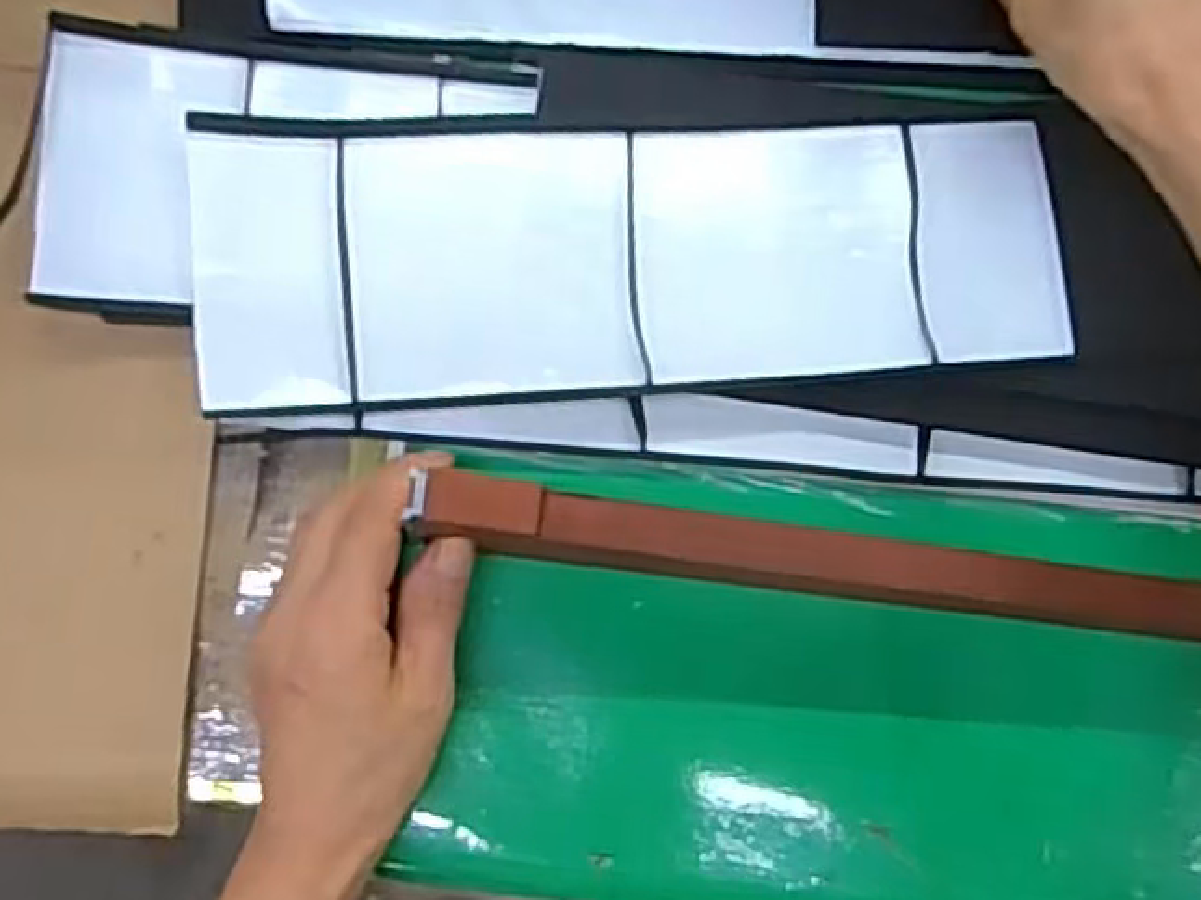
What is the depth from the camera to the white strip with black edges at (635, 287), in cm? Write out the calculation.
Edges: (194, 276), (1065, 271)
True span across the line of sight ≈ 29.8 cm
Apparent span = sqrt((1065 - 194)^2 + (276 - 271)^2) = 871 px
Focal length ≈ 1190 px
Distance from the camera = focal length * true span / apparent span = 1190 * 29.8 / 871 = 40.7 cm
